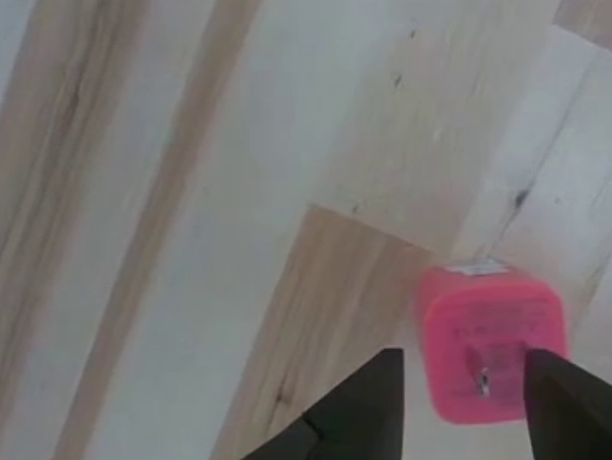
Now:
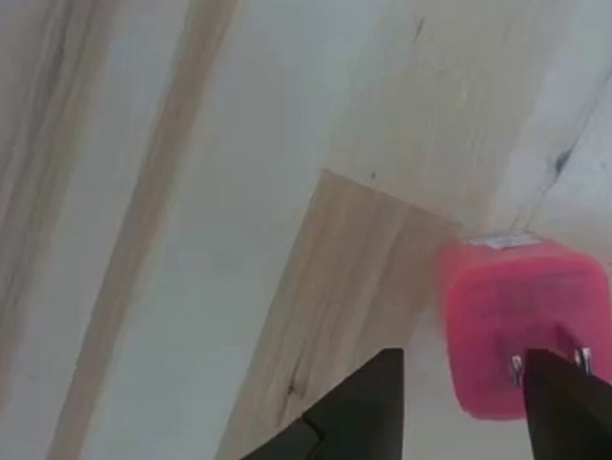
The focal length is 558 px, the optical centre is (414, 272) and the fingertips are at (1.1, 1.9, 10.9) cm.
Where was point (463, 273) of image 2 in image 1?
[438, 296]
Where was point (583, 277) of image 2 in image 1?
[537, 300]
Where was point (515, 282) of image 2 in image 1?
[484, 305]
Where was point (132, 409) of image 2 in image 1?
[135, 414]
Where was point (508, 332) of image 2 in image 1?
[478, 348]
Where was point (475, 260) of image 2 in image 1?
[449, 284]
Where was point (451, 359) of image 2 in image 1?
[428, 370]
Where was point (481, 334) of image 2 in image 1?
[455, 349]
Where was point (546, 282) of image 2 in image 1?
[510, 306]
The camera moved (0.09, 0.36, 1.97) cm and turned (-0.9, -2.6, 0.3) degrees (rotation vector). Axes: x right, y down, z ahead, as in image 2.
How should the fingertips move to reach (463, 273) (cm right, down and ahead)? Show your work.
In image 1: (438, 296)
Lens distortion: small
Corrected for the turn = (438, 296) rotated by (0.9, 2.6, -0.3) degrees = (464, 287)
Disparity in y = 287 - 273 = 14 px
Pixels from centre = 287 - 272 = 15 px
Depth = (focal length * move down - pixels from centre * move ahead) / disparity = (558 * 0.36 - 15 * 1.97) / 14 = (200.88 - 29.55) / 14 = 171.33 / 14 = 12.2 cm
Right of the camera = (x - centre x) * depth / focal length = (463 - 414) * 12.2 / 558 = 1.1 cm
Down from the camera = (y - centre y) * depth / focal length = (273 - 272) * 12.2 / 558 = 0.0 cm
From the fingertips = (right, down, depth) - fingertips = (1.1, 0.0, 12.2) - (1.1, 1.9, 10.9) = (0.0, -1.9, 1.3) cm
Would closing now pinch that exact spot? no
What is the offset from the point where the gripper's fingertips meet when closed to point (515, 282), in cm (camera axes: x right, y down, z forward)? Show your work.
In image 1: (484, 305)
Lens distortion: small
Corrected for the turn = (484, 305) rotated by (0.9, 2.6, -0.3) degrees = (510, 296)
Disparity in y = 296 - 282 = 14 px
Pixels from centre = 296 - 272 = 24 px
Depth = (focal length * move down - pixels from centre * move ahead) / disparity = (558 * 0.36 - 24 * 1.97) / 14 = (200.88 - 47.28) / 14 = 153.6 / 14 = 11.0 cm
Right of the camera = (x - centre x) * depth / focal length = (515 - 414) * 11.0 / 558 = 2.0 cm
Down from the camera = (y - centre y) * depth / focal length = (282 - 272) * 11.0 / 558 = 0.2 cm
From the fingertips = (right, down, depth) - fingertips = (2.0, 0.2, 11.0) - (1.1, 1.9, 10.9) = (0.9, -1.7, 0.1) cm
Would closing now pinch that exact spot? maybe
